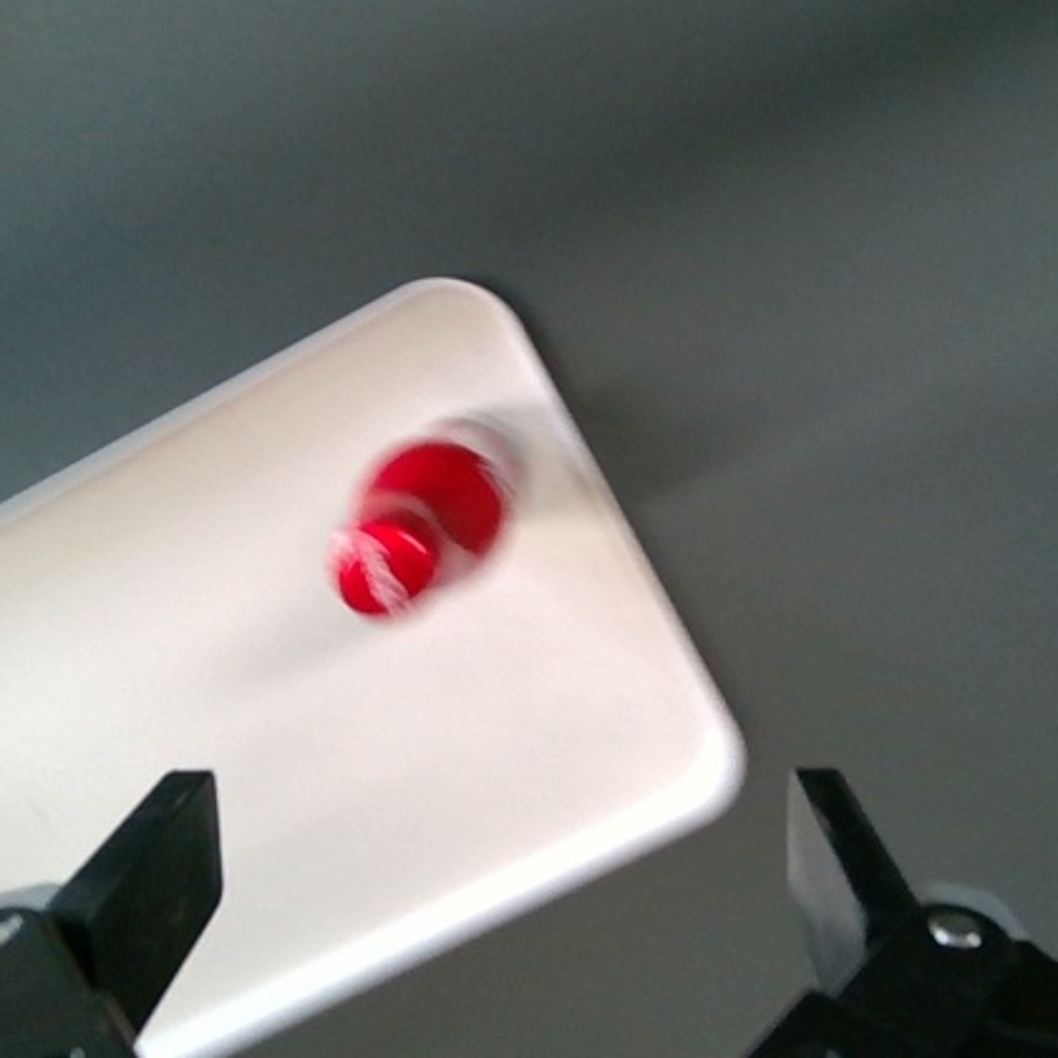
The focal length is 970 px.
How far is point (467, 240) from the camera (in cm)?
41.3
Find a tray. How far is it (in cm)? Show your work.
Location: (66, 704)
Edges: (114, 445), (397, 970)
Size in the image = √((397 - 114)² + (970 - 445)²) = 596 px
Real size ≈ 27.3 cm
Distance = focal length · real size / size in the image = 970 · 27.3 / 596 = 44.4 cm
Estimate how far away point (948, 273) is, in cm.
41.5
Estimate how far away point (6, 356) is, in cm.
41.8
